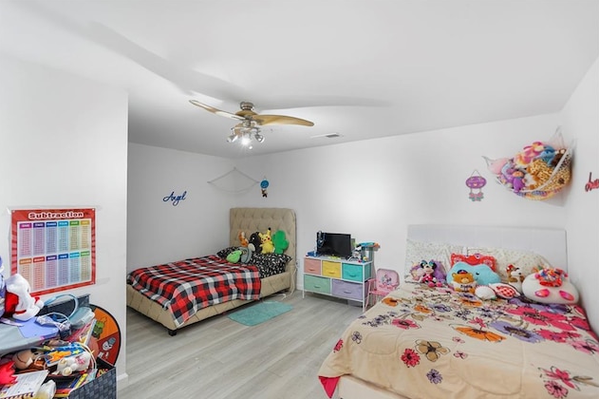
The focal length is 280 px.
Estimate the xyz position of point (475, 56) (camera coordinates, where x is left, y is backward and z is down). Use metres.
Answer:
(-1.13, -1.78, -0.92)

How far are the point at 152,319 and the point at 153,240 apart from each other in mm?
1354

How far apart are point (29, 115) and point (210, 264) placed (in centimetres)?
318

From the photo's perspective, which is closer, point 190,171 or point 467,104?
point 467,104

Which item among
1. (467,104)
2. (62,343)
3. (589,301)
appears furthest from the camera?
(467,104)

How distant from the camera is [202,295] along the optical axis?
3468mm

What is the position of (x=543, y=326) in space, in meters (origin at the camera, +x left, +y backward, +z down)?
(-1.82, -2.08, 0.95)

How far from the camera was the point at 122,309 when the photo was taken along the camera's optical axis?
2288 millimetres

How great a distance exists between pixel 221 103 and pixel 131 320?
307 centimetres

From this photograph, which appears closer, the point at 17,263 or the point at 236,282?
the point at 17,263

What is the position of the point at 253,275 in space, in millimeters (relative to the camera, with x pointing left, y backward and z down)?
(684, -4137, 1145)

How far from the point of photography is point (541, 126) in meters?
3.00

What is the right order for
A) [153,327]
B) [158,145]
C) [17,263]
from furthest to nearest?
[158,145]
[153,327]
[17,263]

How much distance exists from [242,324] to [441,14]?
358cm

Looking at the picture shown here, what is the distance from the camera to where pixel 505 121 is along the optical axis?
10.5 feet

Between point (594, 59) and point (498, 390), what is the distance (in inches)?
85.2

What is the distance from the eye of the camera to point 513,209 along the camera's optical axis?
317 centimetres

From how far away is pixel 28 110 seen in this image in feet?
5.95

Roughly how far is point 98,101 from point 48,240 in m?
1.09

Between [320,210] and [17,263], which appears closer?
[17,263]

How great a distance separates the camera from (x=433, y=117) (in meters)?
3.07

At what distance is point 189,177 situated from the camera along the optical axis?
504 cm

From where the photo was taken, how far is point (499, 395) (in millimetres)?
1546
